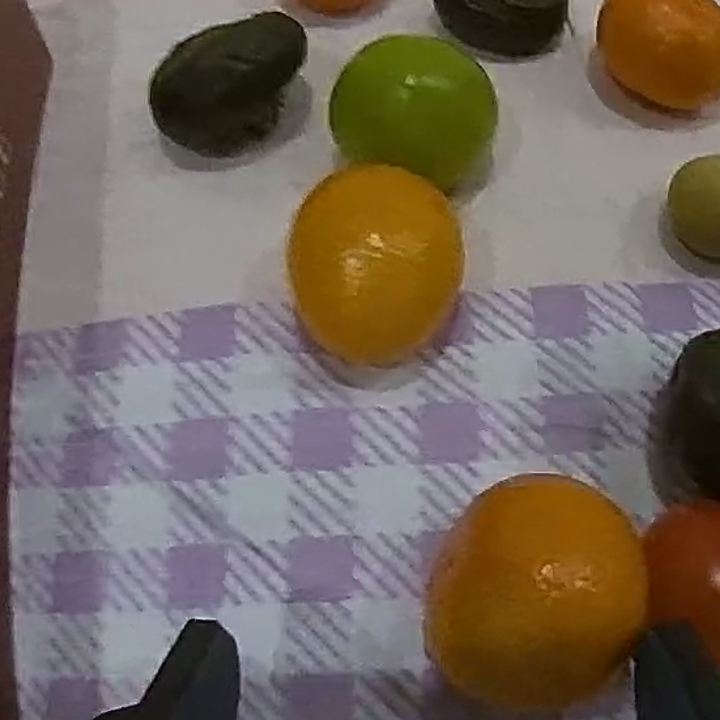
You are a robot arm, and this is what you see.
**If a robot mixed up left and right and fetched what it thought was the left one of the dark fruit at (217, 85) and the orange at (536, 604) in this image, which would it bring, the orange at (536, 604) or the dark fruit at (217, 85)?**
the orange

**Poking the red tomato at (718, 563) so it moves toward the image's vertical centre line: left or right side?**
right

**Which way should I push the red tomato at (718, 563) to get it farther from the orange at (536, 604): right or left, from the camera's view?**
right

